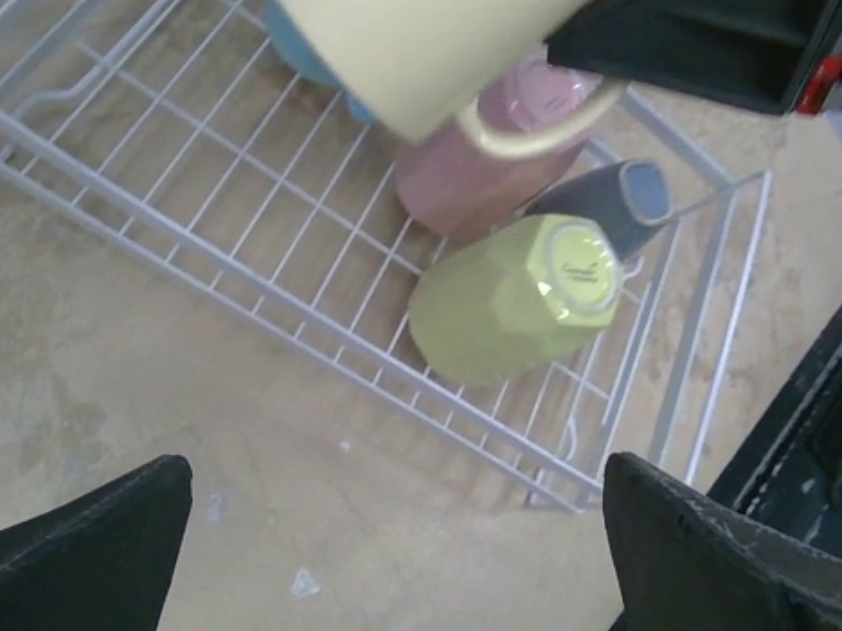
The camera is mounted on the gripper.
If the gripper were to line up with the rack at pixel (x=119, y=87), would it shift left or right? Format: JSON -> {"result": "left"}
How far off is the grey-blue cup at pixel (x=623, y=196) from the hand's fingertips (cm)? Format: JSON -> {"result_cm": 31.3}
Tell me how far into the scene the rack at pixel (x=119, y=87) sits, measured from the camera. In cm, please. Format: JSON -> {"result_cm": 42.0}
